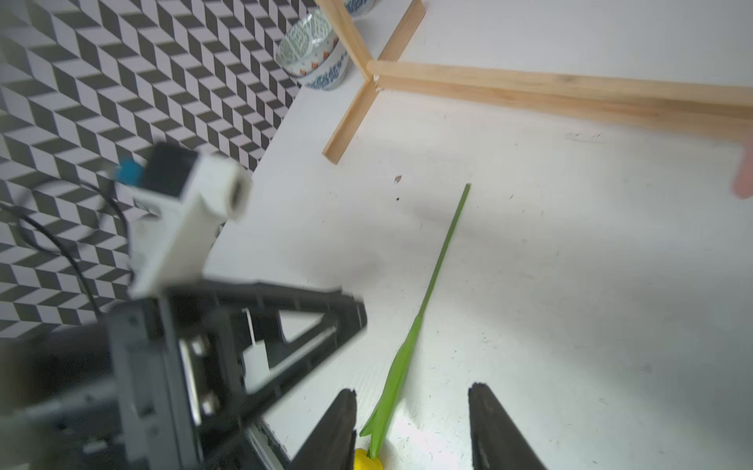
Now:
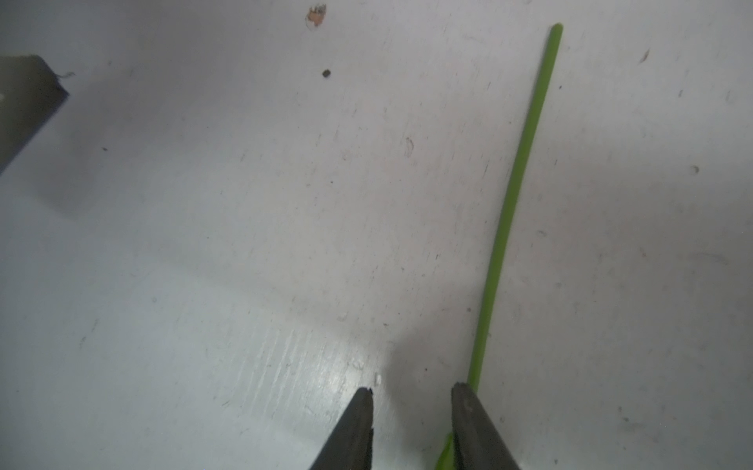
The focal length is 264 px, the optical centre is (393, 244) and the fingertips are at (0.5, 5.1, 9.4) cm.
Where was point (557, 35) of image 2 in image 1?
[468, 187]
